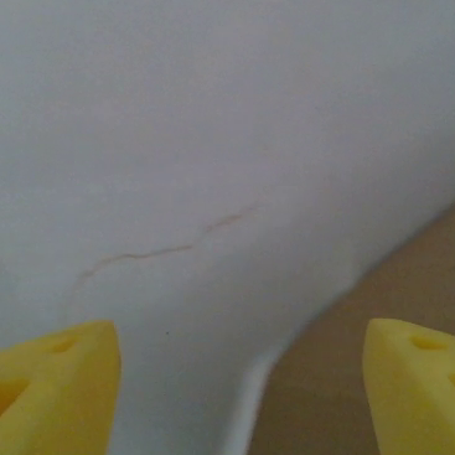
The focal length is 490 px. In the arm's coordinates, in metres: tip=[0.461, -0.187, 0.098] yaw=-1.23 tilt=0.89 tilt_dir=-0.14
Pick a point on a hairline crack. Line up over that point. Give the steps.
Hairline crack: pixel (140, 256)
Spot straight below the gripper: (122, 335)
Offset right in the picture ≈ 0.005 m
Offset up in the picture ≈ 0.026 m
Picture right, in the arm's axes = (cos(yaw), sin(yaw)) = (cos(-1.23), sin(-1.23)) = (0.334, -0.942)
Picture up, in the arm's axes = (-sin(yaw), cos(yaw)) = (0.942, 0.334)
Move = offset right · picture right + offset up · picture up = 0.005 · (0.334, -0.942) + 0.026 · (0.942, 0.334) = (0.026, 0.004) m
Target = tip + move = (0.461, -0.187) + (0.026, 0.004) = (0.487, -0.183) m
Distance to move = √(0.026² + 0.004²) = 0.026 m
Lined up before moving (within 0.02 m)? 0.026 ≥ 0.02, so no
